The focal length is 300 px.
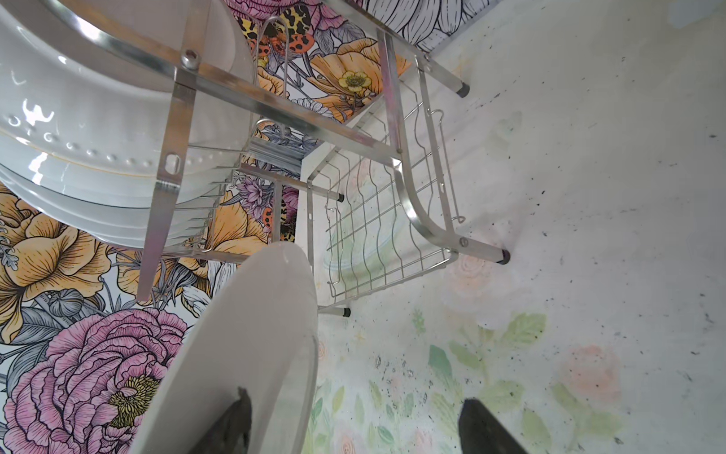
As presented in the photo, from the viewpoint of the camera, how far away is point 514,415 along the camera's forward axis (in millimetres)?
304

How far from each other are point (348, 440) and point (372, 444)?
6.3 centimetres

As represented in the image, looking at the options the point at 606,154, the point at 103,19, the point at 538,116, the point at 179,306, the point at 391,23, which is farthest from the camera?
the point at 179,306

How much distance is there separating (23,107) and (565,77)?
0.44 m

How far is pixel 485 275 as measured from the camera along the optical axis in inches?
14.15

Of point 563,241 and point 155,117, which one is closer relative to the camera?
point 155,117

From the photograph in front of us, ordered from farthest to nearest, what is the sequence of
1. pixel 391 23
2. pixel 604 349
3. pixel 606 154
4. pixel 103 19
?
pixel 391 23, pixel 606 154, pixel 604 349, pixel 103 19

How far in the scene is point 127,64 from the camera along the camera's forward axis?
0.17m

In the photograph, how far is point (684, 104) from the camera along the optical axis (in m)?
0.26

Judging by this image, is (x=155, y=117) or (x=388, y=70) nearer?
(x=155, y=117)

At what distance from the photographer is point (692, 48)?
0.850 feet

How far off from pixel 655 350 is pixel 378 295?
0.34 meters

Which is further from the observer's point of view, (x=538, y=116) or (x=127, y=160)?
(x=538, y=116)

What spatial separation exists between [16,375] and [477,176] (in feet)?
2.77

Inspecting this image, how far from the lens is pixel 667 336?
0.23 meters

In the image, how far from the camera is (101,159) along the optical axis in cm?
17.7

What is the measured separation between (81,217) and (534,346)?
41.4 centimetres

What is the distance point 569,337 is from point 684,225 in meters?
0.12

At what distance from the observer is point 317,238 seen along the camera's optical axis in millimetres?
709

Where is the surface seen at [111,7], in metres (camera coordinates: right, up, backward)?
(-0.145, 0.118, -0.177)

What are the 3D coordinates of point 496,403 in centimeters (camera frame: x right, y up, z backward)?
(14.3, -17.9, -31.9)

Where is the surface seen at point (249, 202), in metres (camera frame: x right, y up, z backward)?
(-0.314, 0.059, -0.827)

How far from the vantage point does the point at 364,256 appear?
0.55 meters
